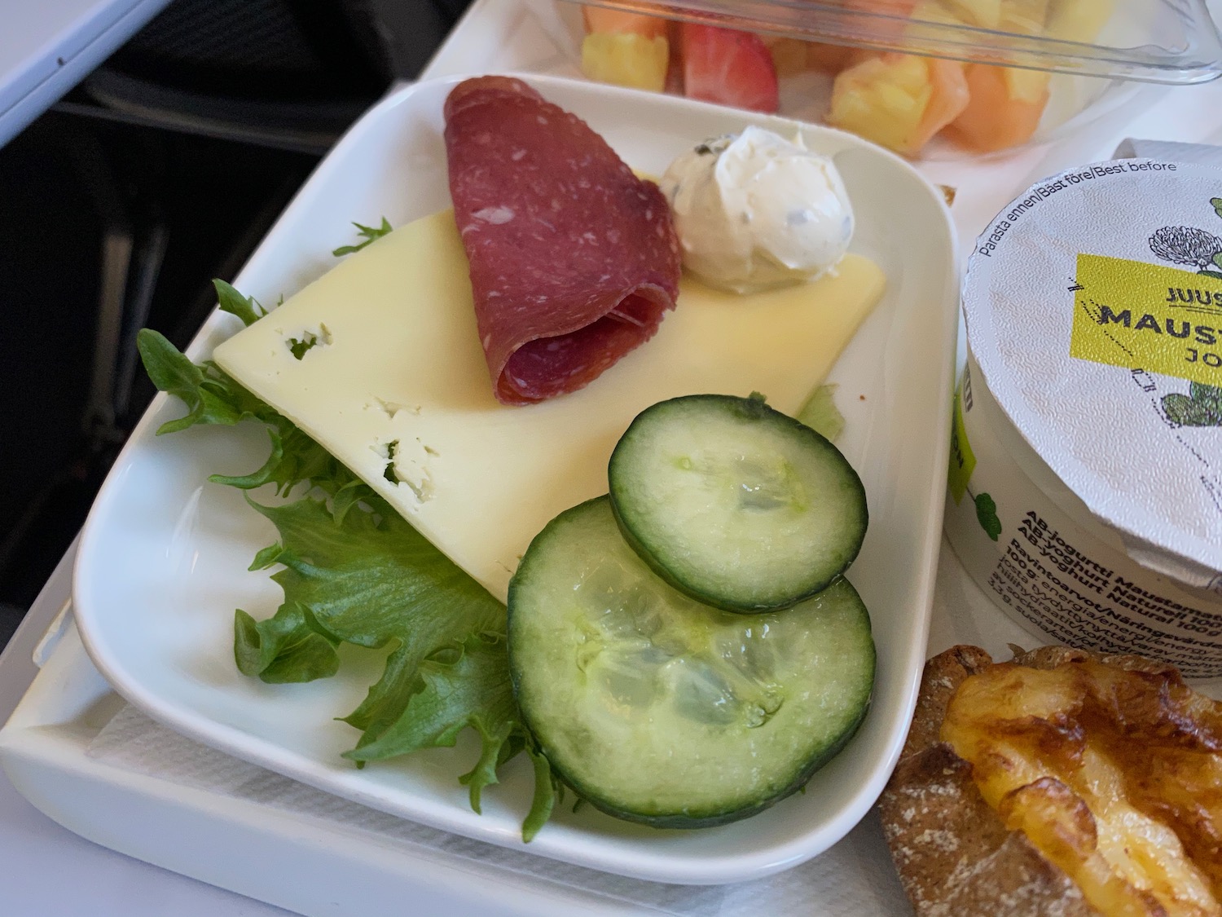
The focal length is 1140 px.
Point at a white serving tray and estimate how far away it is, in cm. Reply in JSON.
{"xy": [214, 535], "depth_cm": 16.6}
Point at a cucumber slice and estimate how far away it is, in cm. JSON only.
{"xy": [677, 680], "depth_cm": 14.1}
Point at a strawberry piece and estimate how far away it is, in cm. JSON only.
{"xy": [728, 68], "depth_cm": 22.5}
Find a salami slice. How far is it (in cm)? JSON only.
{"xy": [552, 241], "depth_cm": 18.9}
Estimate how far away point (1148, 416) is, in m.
0.138
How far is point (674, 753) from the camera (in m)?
0.136
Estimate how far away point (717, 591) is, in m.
0.142
